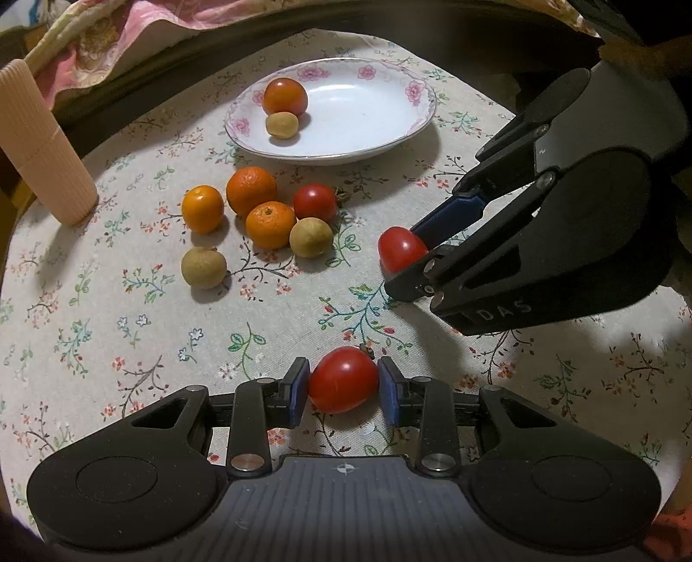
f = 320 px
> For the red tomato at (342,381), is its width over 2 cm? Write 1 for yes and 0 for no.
1
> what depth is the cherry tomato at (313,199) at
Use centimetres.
around 19.7 cm
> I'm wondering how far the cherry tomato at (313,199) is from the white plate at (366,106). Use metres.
around 0.144 m
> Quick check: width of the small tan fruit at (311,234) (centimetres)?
around 2.6 cm
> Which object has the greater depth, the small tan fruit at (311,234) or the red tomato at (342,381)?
the small tan fruit
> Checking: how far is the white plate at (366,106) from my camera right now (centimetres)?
around 27.1 cm
